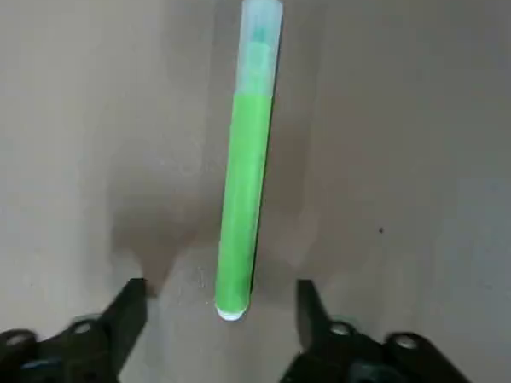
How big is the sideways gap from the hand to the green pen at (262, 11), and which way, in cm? 1.7 centimeters to the right
